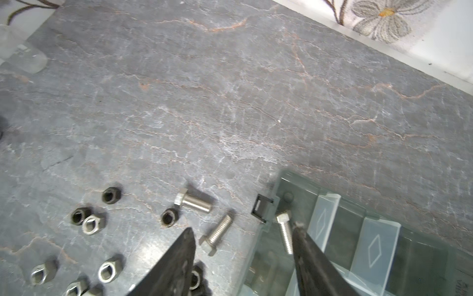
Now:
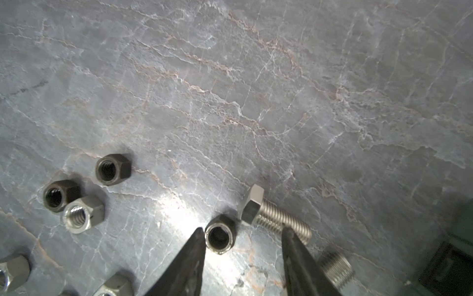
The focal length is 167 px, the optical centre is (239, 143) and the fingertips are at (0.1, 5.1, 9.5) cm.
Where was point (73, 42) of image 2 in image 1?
[89, 133]
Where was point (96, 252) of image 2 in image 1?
[100, 247]
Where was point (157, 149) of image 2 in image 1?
[135, 181]
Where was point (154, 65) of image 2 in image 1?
[133, 139]
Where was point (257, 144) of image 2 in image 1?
[186, 169]
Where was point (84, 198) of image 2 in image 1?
[94, 214]
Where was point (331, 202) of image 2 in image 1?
[223, 190]
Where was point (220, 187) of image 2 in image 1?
[169, 194]
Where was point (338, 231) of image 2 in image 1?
[227, 204]
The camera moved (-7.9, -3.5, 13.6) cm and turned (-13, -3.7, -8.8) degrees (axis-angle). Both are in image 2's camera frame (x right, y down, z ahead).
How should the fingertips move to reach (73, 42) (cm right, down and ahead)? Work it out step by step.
In image 1: (89, 133)
Lens distortion: small
With the camera's turn undone = (89, 133) rotated by (13, 3.7, 8.8) degrees = (106, 73)
Parallax in x = 106 - 73 = 33 px
Pixels from centre = 106 - 239 = -133 px
Depth = (focal length × move right - pixels from centre × move ahead) / parallax = (167 × (-7.9) - (-133) × 13.6) / 33 = (-1319.3 - (-1808.8)) / 33 = 489.5 / 33 = 14.8 cm
Right of the camera ≈ -14.8 cm
Down from the camera ≈ -8.4 cm
Offset = (right, down, depth) - fingertips = (-14.8, -8.4, 14.8) - (0.1, 5.1, 9.5) = (-14.9, -13.5, 5.3) cm
Between the fingers? no
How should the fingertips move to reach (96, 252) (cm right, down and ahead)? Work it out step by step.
In image 1: (100, 247)
Lens distortion: small, but non-square pixels can throw off triangulation
Depth ≈ 14.0 cm
Right of the camera ≈ -12.1 cm
Down from the camera ≈ 8.5 cm
Offset = (right, down, depth) - fingertips = (-12.1, 8.5, 14.0) - (0.1, 5.1, 9.5) = (-12.2, 3.4, 4.5) cm
Between the fingers? no
